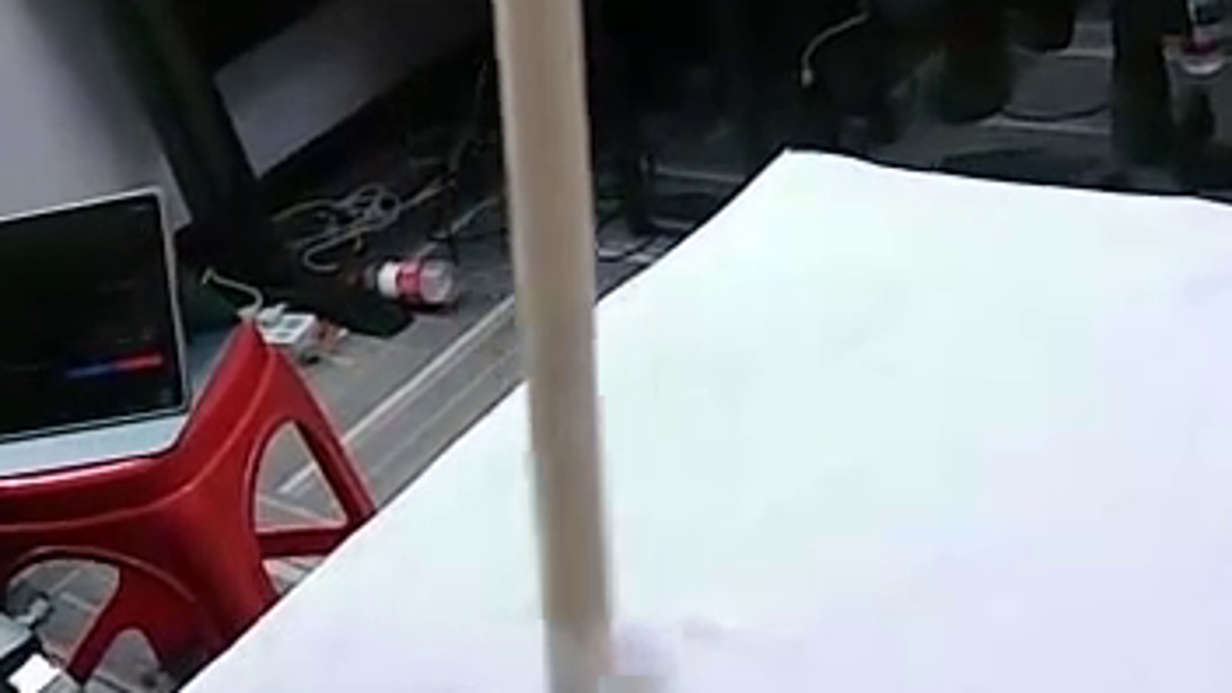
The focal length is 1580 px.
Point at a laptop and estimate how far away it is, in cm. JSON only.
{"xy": [43, 313], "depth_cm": 135.2}
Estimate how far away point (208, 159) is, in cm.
229.6
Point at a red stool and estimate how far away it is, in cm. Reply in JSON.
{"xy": [166, 519], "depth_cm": 129.4}
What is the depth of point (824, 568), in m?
0.532
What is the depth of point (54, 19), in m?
2.213
